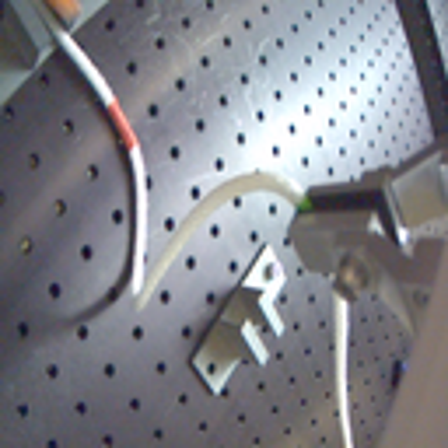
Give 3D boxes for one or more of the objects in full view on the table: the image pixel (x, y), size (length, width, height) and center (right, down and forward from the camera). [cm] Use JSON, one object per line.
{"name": "silver metal bracket", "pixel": [232, 341], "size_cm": [8.8, 3.3, 2.9], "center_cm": [2.0, 5.2, 25.4]}

